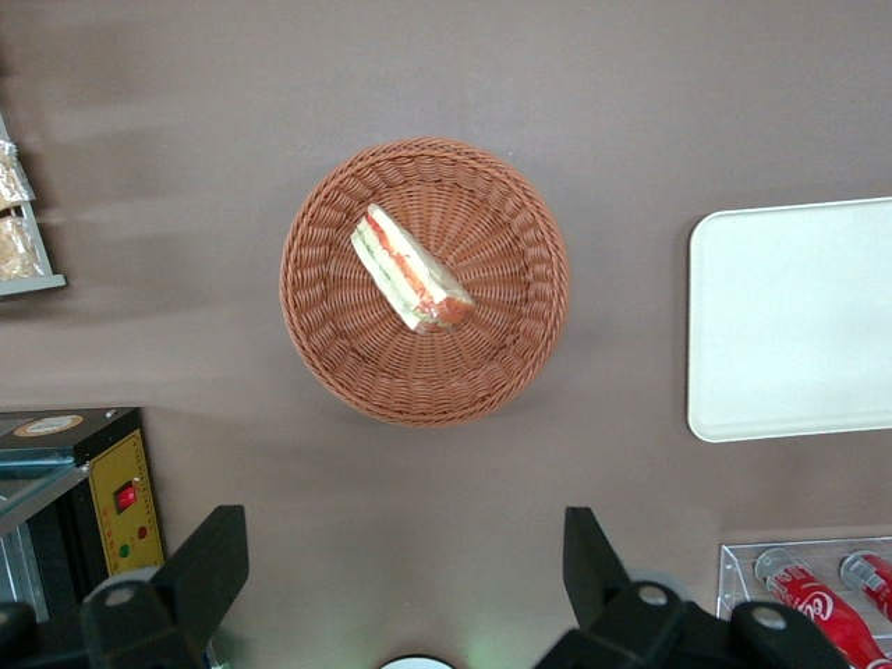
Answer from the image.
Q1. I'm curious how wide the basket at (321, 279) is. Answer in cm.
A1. It measures about 29.1cm.

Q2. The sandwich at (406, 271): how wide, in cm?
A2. Around 5.6cm across.

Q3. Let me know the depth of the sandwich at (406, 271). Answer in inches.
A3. About 19.4in from the camera.

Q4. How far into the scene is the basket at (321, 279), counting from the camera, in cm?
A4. 58.3cm.

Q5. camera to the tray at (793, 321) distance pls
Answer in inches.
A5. Maybe 24.0in.

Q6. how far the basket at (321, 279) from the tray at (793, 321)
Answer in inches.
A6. That's roughly 20.9in.

